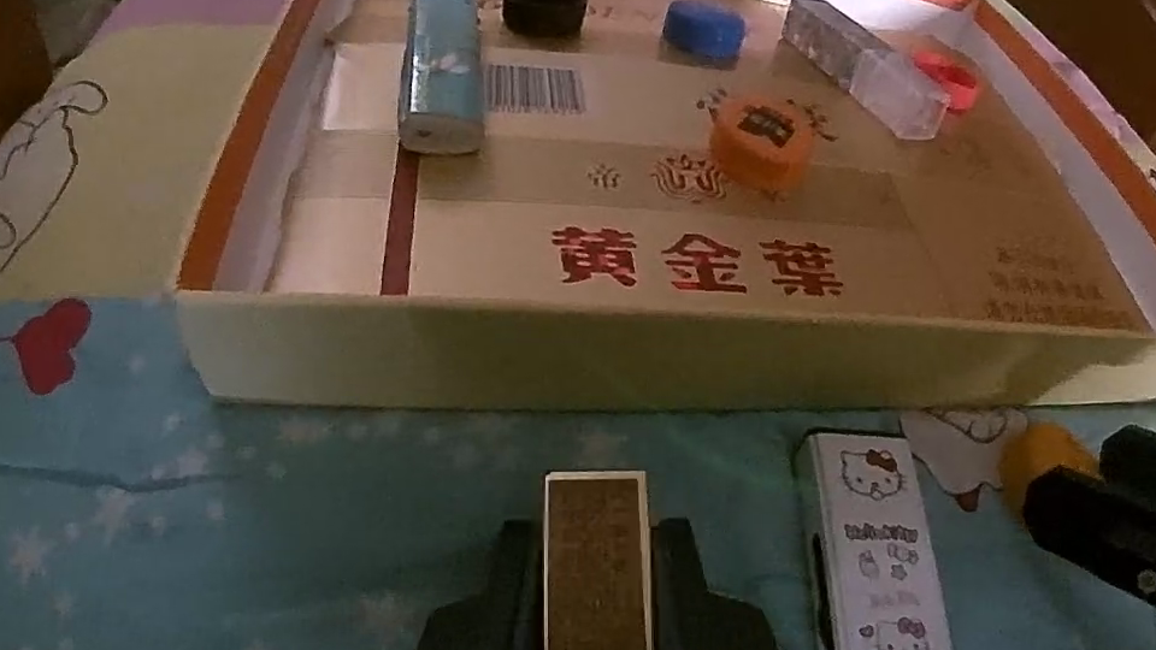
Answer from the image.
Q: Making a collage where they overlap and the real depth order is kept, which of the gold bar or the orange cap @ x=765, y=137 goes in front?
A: The gold bar.
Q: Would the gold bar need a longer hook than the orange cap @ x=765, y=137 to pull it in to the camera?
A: No.
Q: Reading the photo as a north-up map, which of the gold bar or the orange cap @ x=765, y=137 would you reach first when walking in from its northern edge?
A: The orange cap.
